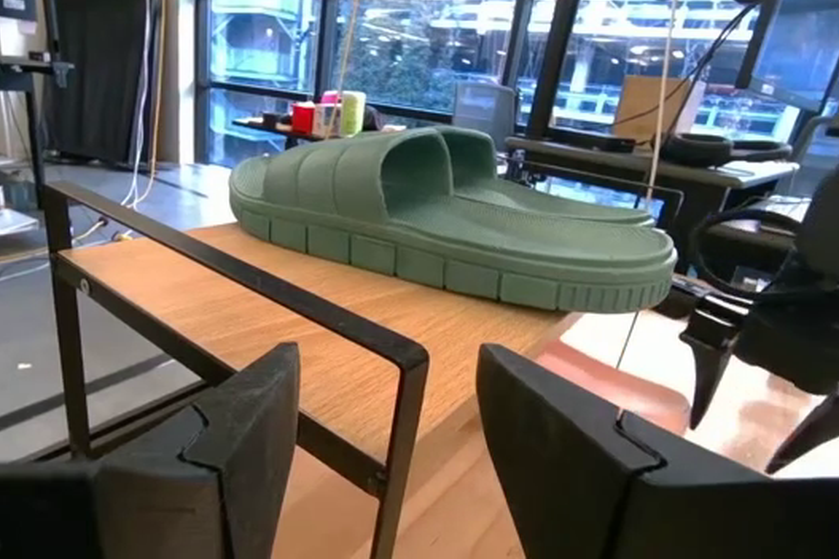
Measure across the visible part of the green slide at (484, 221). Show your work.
Actual size: about 20.6 cm
Edges: (248, 160), (670, 269)
Apparent size = sqrt((670 - 248)^2 + (269 - 160)^2) = 436 px
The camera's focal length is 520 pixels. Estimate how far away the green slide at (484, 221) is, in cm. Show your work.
Distance from the camera = focal length * actual size / apparent size = 520 * 20.6 / 436 = 24.6 cm
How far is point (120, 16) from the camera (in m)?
3.984
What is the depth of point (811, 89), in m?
0.951
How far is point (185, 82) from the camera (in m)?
4.670
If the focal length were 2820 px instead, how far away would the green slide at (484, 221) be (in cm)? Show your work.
Distance from the camera = focal length * actual size / apparent size = 2820 * 20.6 / 436 = 133.2 cm
